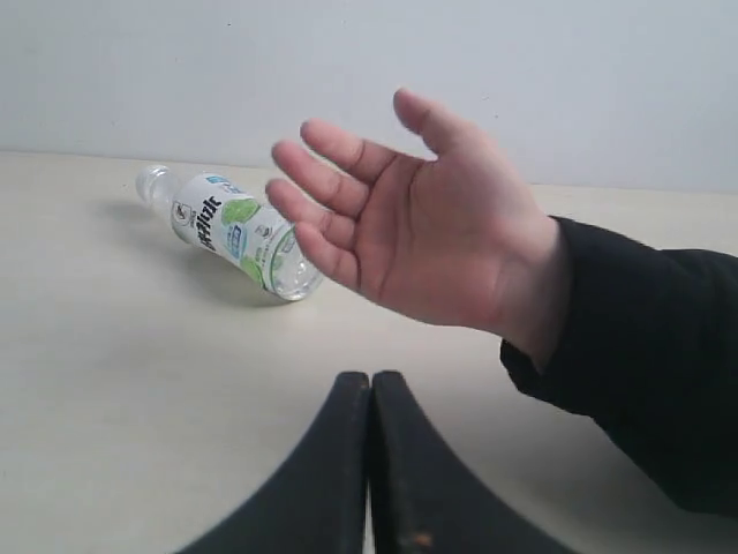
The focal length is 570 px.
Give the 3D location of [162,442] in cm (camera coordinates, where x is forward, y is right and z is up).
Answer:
(33.2, -11.9, -10.9)

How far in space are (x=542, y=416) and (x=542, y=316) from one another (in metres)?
0.14

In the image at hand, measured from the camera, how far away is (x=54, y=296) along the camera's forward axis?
1.466 feet

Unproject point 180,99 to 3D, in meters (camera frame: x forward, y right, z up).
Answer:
(0.640, -0.209, 0.173)

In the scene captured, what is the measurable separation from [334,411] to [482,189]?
0.15 meters

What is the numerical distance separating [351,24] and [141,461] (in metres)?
0.45

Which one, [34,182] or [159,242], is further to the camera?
[34,182]

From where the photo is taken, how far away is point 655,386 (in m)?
0.23

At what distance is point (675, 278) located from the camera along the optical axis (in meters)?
0.23

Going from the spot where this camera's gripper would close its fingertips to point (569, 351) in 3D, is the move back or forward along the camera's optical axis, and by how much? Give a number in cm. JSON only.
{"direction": "forward", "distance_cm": 11.3}

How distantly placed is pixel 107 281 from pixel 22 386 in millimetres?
118

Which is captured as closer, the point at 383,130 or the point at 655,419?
the point at 655,419

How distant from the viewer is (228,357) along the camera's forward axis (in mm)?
393

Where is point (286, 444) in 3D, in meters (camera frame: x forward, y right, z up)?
(0.333, -0.047, -0.111)

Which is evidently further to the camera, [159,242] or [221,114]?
[221,114]

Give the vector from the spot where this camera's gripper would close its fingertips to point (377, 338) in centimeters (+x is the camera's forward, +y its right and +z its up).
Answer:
(29.4, 0.6, -2.8)

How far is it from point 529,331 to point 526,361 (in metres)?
0.02

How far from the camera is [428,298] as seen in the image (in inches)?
9.96

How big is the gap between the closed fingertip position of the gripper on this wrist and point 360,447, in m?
0.03

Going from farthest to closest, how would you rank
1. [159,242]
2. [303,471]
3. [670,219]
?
1. [670,219]
2. [159,242]
3. [303,471]

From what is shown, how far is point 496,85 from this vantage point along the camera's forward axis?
598 mm

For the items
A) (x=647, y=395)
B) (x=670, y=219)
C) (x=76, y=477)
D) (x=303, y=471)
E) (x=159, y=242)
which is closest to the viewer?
(x=303, y=471)

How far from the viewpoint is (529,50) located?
0.58 meters

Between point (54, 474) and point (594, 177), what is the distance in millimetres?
580

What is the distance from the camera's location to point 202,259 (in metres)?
0.50

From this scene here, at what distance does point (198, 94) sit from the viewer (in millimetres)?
635

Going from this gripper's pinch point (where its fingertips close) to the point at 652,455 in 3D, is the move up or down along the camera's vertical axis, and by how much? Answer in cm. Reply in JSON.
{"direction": "down", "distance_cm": 5.2}
